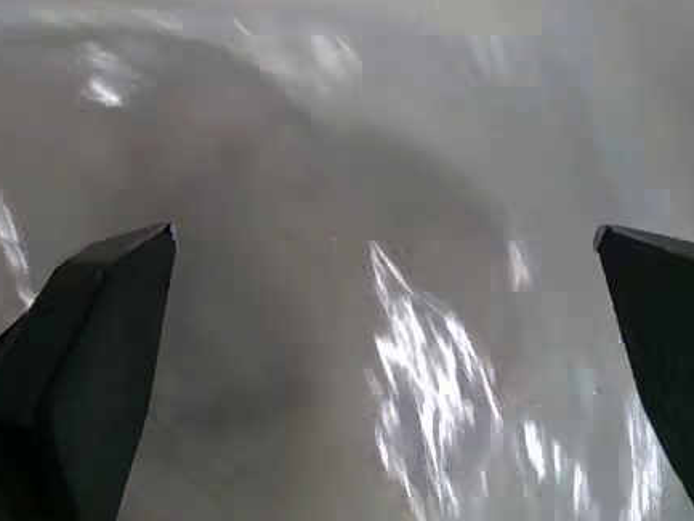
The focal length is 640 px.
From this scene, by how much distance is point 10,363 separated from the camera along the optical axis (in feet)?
0.212

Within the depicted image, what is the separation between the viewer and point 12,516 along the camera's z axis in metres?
0.063

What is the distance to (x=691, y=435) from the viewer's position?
79 millimetres

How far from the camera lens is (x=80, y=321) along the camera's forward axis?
0.069m

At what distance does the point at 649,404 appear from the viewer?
89 millimetres

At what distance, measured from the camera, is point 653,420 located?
3.51 inches
